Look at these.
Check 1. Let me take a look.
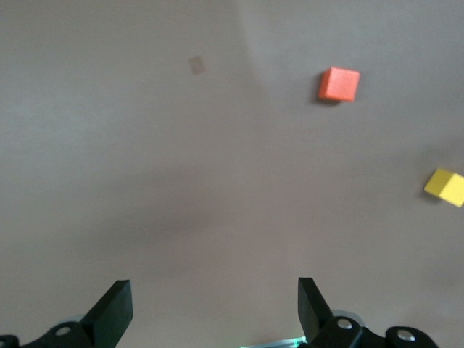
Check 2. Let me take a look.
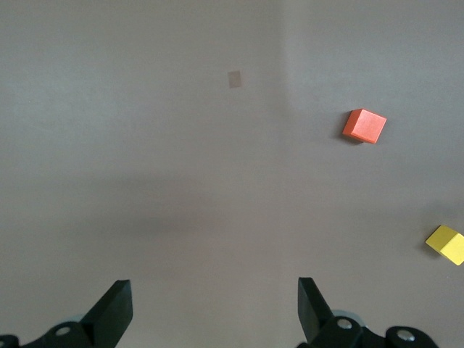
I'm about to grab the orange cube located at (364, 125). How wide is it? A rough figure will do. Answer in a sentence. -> I'd say 0.06 meters.
